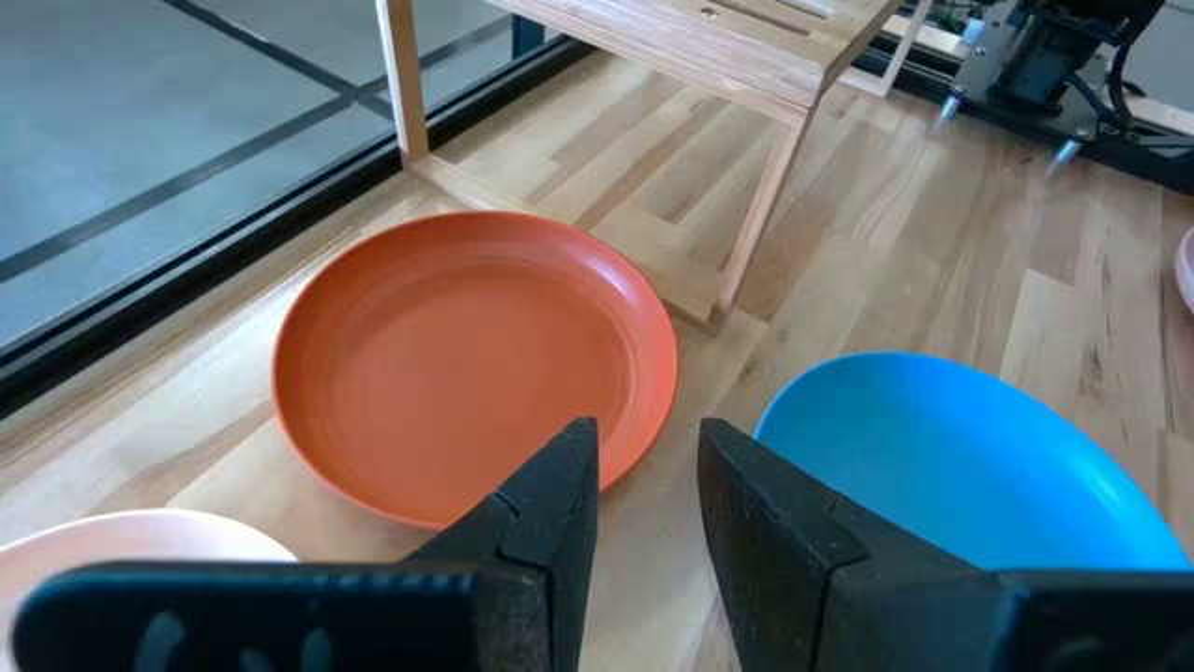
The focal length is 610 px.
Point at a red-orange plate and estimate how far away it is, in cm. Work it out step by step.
Location: (469, 364)
Endpoints: (277, 409), (667, 317)
Span in pixels = sqrt((667 - 277)^2 + (409 - 317)^2) = 401 px
Physical span ≈ 19.5 cm
Depth = focal length * physical span / span in pixels = 610 * 19.5 / 401 = 29.7 cm
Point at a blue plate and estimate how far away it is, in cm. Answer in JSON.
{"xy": [933, 469], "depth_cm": 31.3}
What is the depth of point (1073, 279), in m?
0.434
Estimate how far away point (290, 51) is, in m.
2.200
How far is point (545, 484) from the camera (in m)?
0.077
